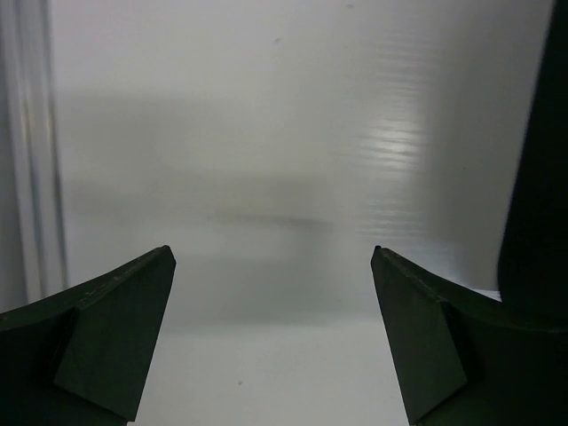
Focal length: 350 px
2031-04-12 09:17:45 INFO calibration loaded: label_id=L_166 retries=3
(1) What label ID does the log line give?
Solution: The label ID in the log line is L_166.
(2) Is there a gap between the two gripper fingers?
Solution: Yes, there is a gap.
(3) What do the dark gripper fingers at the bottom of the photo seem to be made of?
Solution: They seem to be made of black plastic or rubber.
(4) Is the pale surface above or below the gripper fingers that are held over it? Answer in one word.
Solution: Below
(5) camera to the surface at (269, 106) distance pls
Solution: 7.4 in.
